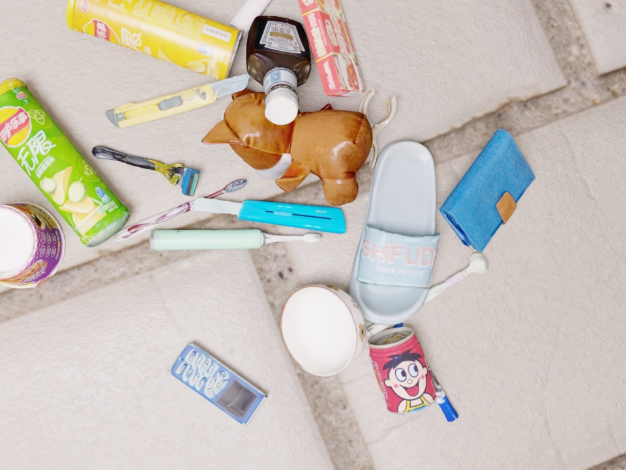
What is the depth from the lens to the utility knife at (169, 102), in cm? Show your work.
Opposite edges: (109, 120), (247, 84)
True size across the view ≈ 18.3 cm
Size in the image = √((247 - 109)² + (120 - 84)²) = 143 px
Focal length ≈ 600 px
Distance = focal length · true size / size in the image = 600 · 18.3 / 143 = 76.8 cm
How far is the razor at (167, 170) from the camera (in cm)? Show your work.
Opposite edges: (93, 147), (196, 185)
True size across the view ≈ 14.2 cm
Size in the image = √((196 - 93)² + (185 - 147)²) = 110 px
Distance = focal length · true size / size in the image = 600 · 14.2 / 110 = 77.5 cm
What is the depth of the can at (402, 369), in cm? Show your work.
Opposite edges: (389, 327), (416, 411)
True size across the view ≈ 11.1 cm
Size in the image = √((416 - 389)² + (411 - 327)²) = 88 px
Distance = focal length · true size / size in the image = 600 · 11.1 / 88 = 75.7 cm
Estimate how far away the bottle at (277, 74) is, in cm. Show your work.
Opposite edges: (278, 16), (278, 125)
True size across the view ≈ 13.1 cm
Size in the image = 125 - 16 = 109 px
Distance = focal length · true size / size in the image = 600 · 13.1 / 109 = 72.1 cm
